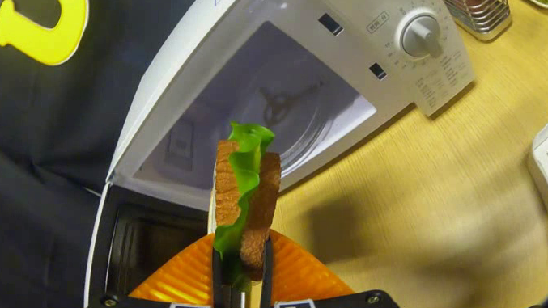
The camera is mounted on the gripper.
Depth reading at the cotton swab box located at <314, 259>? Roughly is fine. I can't spot any cotton swab box.
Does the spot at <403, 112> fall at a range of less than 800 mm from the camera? Yep.
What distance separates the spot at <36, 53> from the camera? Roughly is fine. Maybe 376 mm.
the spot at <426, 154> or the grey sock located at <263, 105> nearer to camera I don't see the grey sock anywhere in the frame.
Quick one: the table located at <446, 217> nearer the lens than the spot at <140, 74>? Yep.
